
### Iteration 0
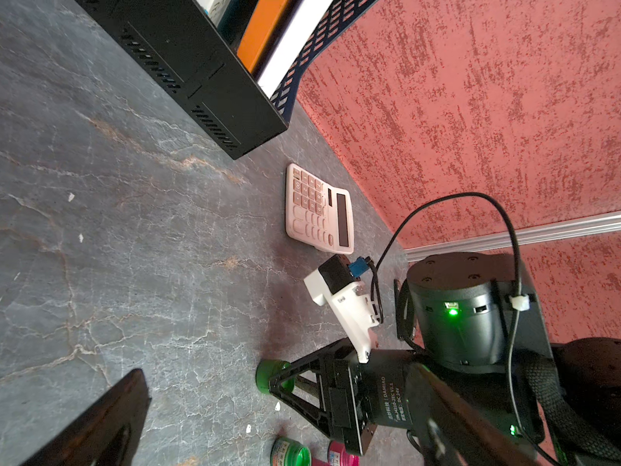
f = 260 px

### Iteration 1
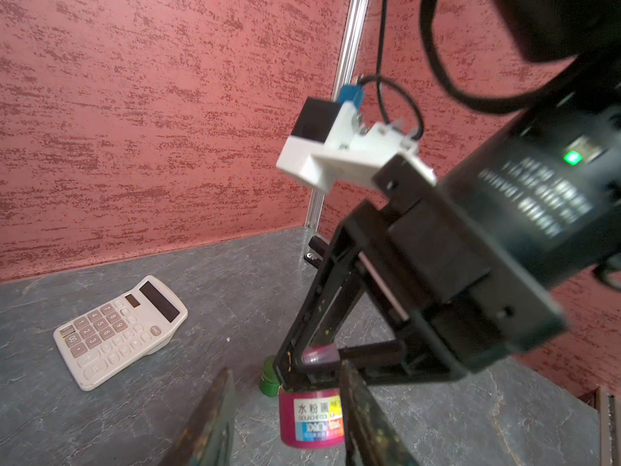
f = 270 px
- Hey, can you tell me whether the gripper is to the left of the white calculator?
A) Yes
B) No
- B) No
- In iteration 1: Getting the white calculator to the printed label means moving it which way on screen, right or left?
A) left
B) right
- B) right
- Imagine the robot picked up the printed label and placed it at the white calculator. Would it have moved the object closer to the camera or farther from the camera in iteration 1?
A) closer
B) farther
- B) farther
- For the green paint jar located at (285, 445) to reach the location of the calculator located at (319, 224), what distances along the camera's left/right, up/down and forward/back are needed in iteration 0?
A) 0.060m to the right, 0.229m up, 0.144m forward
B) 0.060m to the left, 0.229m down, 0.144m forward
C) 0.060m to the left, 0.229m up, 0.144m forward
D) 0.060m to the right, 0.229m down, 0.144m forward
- A) 0.060m to the right, 0.229m up, 0.144m forward
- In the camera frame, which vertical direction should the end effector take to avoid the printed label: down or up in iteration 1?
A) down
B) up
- B) up
